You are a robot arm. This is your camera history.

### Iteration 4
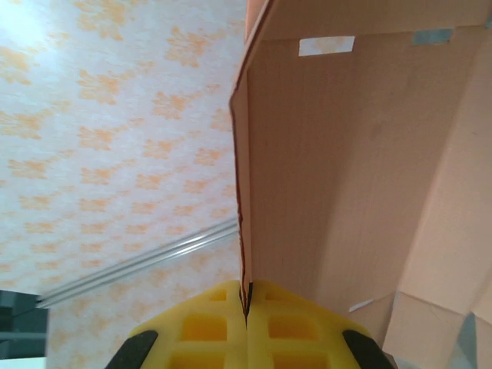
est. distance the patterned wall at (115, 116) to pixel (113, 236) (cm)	38

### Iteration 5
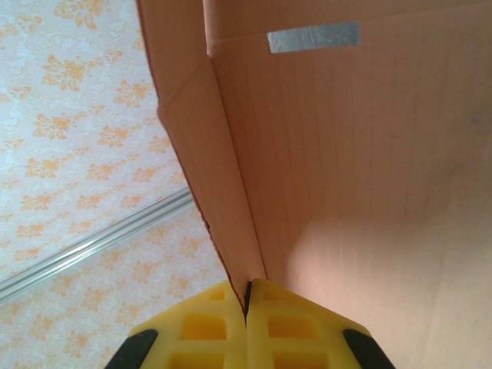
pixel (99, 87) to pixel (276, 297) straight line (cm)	45
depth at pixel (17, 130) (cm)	42
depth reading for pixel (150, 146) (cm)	58
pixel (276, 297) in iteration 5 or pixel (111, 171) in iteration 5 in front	pixel (276, 297) in iteration 5
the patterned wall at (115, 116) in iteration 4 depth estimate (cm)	42
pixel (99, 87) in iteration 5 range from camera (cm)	43
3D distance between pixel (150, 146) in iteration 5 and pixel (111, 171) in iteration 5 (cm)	9
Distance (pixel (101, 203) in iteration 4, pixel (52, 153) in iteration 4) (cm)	16
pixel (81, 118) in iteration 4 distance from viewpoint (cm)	41
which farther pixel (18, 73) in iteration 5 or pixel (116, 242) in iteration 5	pixel (116, 242) in iteration 5
